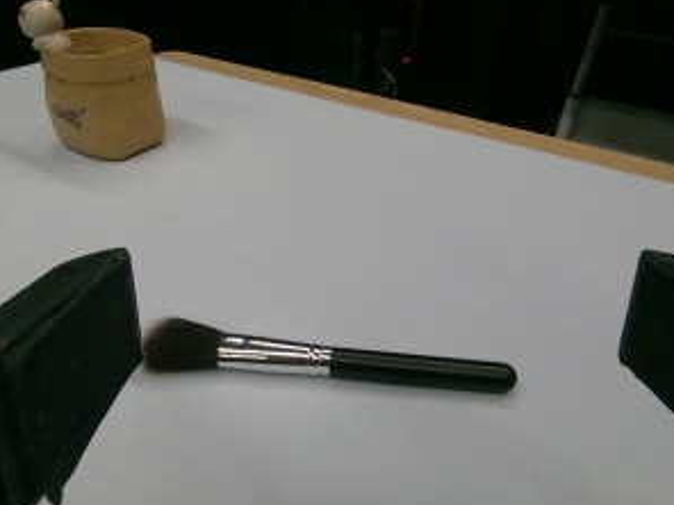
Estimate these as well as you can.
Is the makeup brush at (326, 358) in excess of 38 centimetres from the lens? Nope.
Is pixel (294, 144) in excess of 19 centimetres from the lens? Yep.
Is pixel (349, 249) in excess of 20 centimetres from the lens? Yep.
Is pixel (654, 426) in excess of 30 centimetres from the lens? Nope.
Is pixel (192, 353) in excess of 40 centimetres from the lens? Nope.
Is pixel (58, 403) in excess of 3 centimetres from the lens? Yep.
